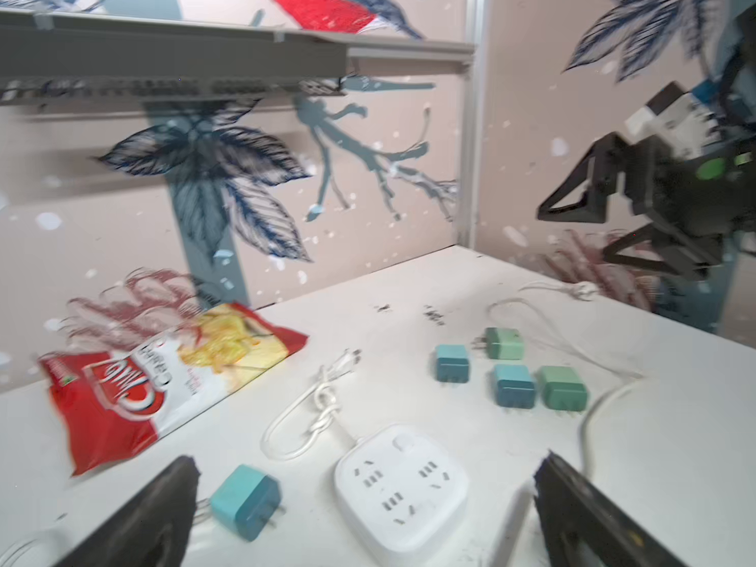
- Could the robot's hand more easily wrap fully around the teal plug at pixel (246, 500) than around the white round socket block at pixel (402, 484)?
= yes
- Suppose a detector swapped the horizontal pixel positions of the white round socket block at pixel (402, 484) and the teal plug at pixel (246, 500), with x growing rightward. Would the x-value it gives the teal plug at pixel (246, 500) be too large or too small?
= too large
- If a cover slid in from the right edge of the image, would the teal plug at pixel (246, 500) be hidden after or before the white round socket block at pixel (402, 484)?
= after
